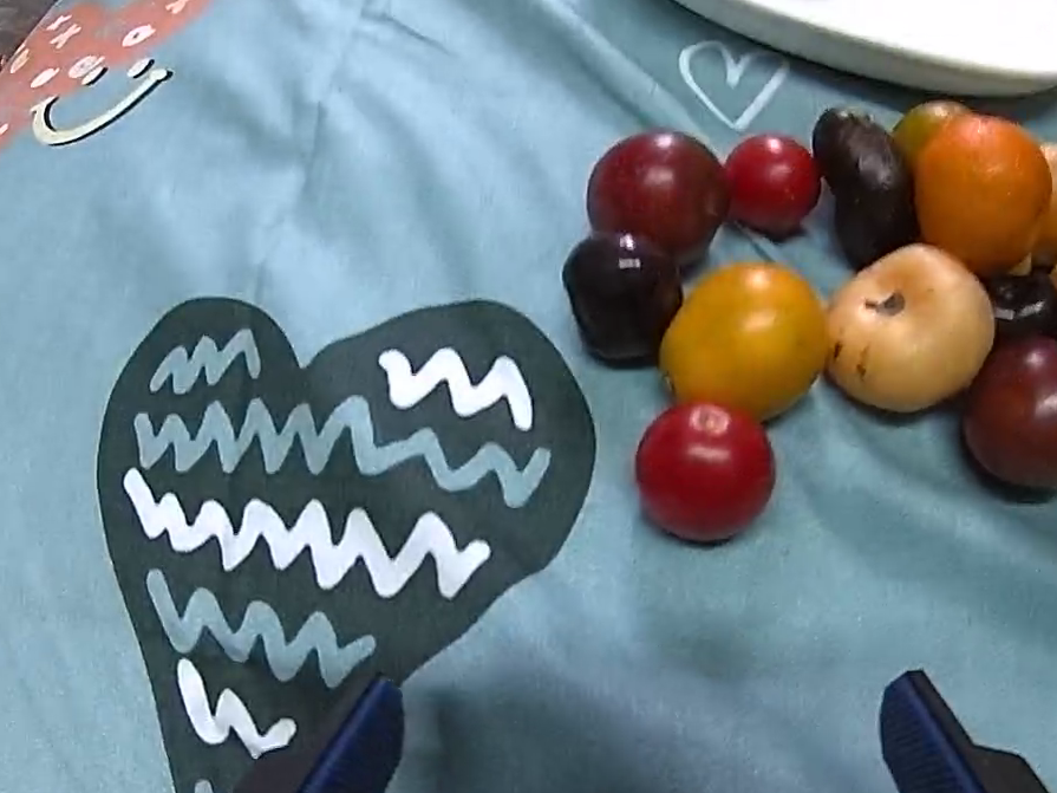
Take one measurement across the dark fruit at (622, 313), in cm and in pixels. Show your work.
Actual size ≈ 3.3 cm
Opposite edges: (622, 234), (622, 363)
Apparent size = 363 - 234 = 129 px
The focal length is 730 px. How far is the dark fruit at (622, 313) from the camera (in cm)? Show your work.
Depth = focal length × actual size / apparent size = 730 × 3.3 / 129 = 18.7 cm
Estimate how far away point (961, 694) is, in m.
0.157
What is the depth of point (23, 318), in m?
0.178
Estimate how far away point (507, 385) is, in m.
0.181
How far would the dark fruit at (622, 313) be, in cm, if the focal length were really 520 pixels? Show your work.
Depth = focal length × actual size / apparent size = 520 × 3.3 / 129 = 13.3 cm
